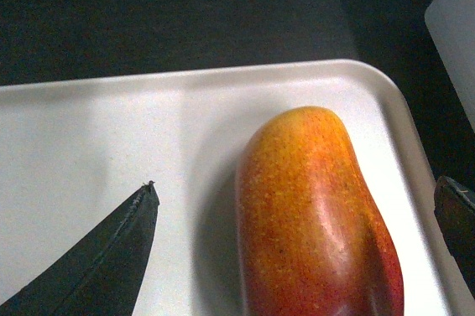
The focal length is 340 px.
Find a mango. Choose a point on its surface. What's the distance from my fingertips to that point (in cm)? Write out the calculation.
Where the fingertips would meet: pixel (294, 199), depth ~ 10.0 cm
Mango: pixel (315, 216), depth ~ 11.4 cm
Ahead = object depth - fingertip depth = 11.4 - 10.0 = 1.4 cm
Right of the fingertips ~ 0.8 cm
Down from the fingertips ~ 0.9 cm
Distance = sqrt(ahead**2 + right**2 + down**2) = sqrt(1.4**2 + 0.8**2 + 0.9**2) = 1.8 cm
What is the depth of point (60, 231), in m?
0.157
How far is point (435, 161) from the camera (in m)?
0.185
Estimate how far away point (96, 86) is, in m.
0.180
